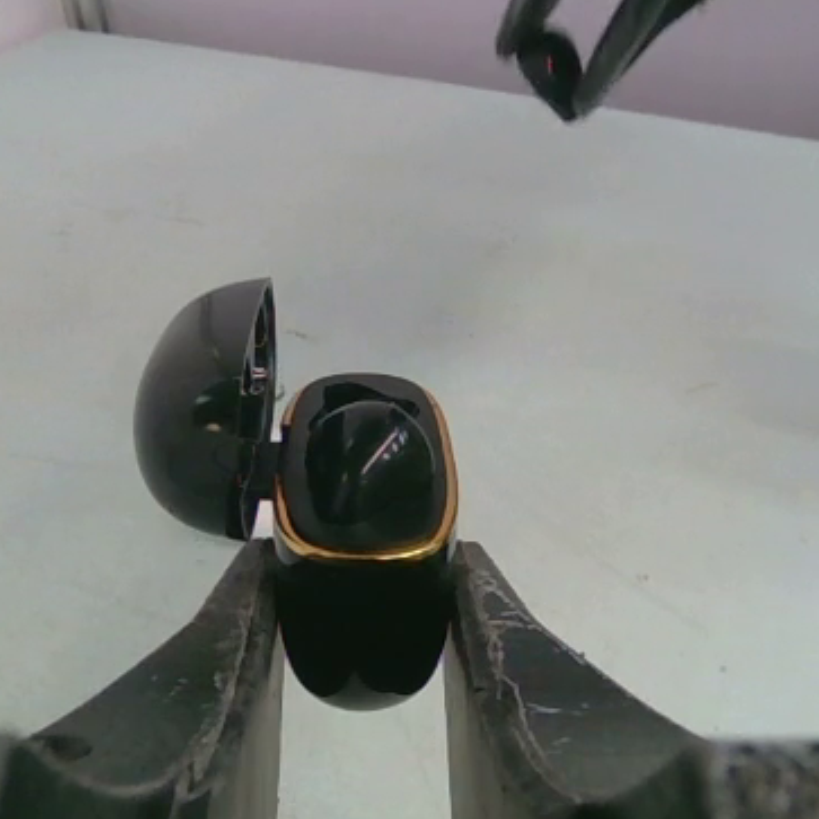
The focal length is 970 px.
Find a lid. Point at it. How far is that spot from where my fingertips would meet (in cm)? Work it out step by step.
Where the fingertips would meet: at (376, 559), depth ≈ 14.9 cm
Lid: at (204, 398), depth ≈ 10.9 cm
Forward = object depth - fingertip depth = 10.9 - 14.9 = -4.0 cm
Right of the fingertips ≈ -1.9 cm
Down from the fingertips ≈ -2.3 cm
Distance = √(forward² + right² + down²) = √((-4.0)² + (-1.9)² + (-2.3)²) = 5.0 cm
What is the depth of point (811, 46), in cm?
63.0
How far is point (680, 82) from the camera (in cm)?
67.9
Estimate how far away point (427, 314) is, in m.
0.489
